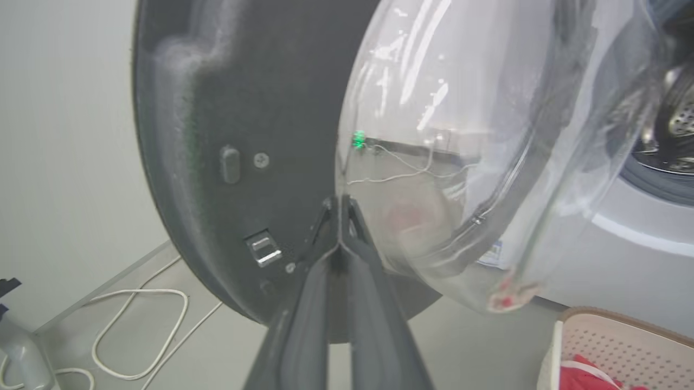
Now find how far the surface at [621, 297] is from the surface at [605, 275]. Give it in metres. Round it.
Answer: 0.06 metres or so.
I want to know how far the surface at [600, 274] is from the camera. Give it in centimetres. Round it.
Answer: Looks like 47 centimetres.
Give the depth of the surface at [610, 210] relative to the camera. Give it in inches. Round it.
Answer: Around 17 inches.
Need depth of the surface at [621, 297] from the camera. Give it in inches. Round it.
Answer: Its depth is about 18 inches.
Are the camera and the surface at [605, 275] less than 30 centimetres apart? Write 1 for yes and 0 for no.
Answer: 0
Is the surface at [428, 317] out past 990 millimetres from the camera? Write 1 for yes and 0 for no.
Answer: 0
